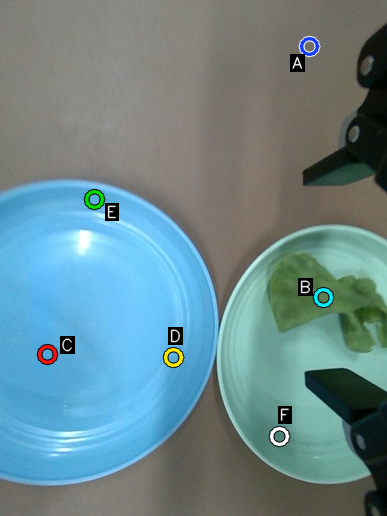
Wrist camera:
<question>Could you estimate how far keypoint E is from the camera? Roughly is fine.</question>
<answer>8 inches</answer>
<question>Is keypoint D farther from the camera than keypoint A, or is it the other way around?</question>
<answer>keypoint A</answer>
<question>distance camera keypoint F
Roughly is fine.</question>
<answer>9 inches</answer>
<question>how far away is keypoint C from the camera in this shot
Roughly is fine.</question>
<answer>9 inches</answer>
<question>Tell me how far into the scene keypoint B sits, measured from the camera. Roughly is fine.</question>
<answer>10 inches</answer>
